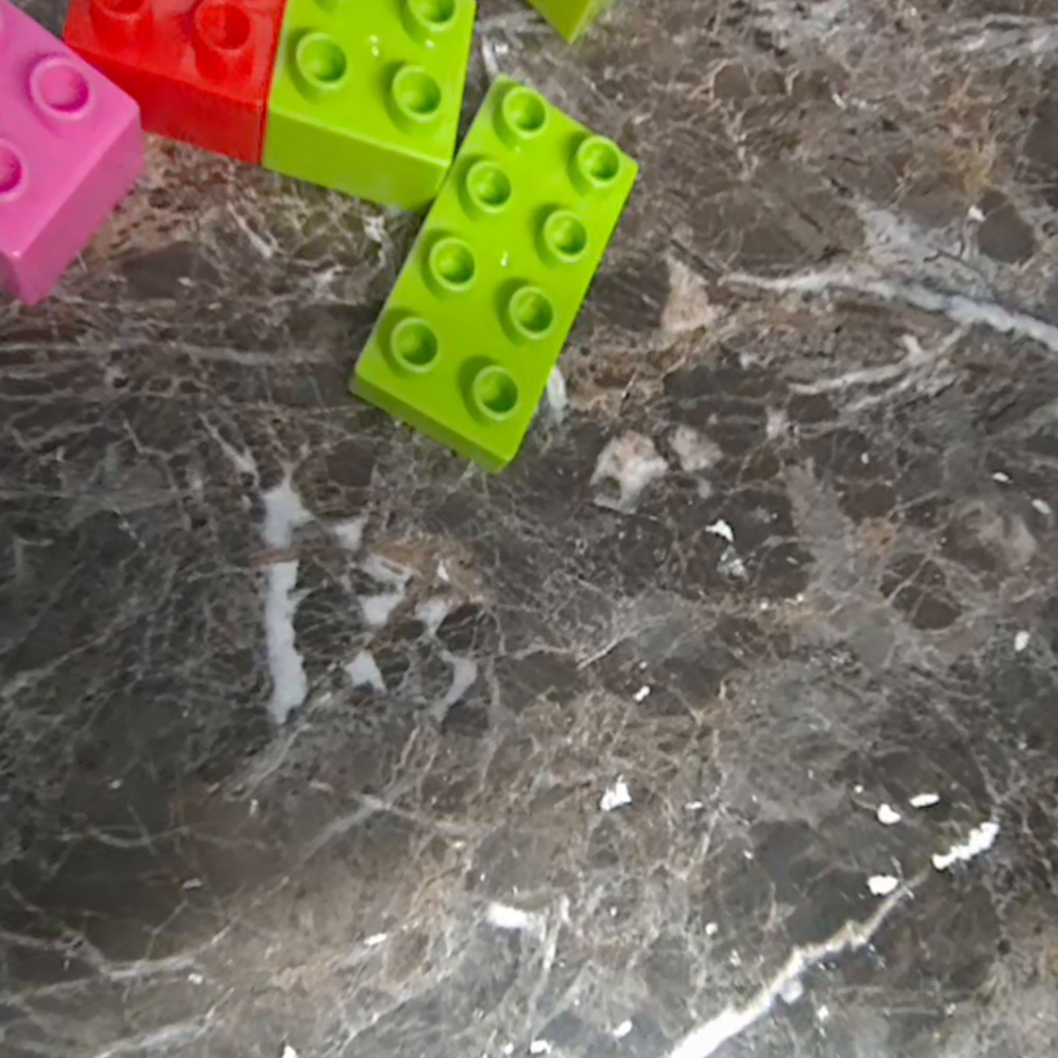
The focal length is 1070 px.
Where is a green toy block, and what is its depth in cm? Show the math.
Position in the image: (464, 349)
Opposite edges: (426, 432), (572, 121)
Apparent size = √((572 − 426)² + (432 − 121)²) = 344 px
Actual size ≈ 6.5 cm
Depth = focal length × actual size ÷ apparent size = 1070 × 6.5 ÷ 344 = 20.2 cm
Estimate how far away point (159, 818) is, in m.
0.175
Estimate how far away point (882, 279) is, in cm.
23.4
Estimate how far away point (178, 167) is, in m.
0.189
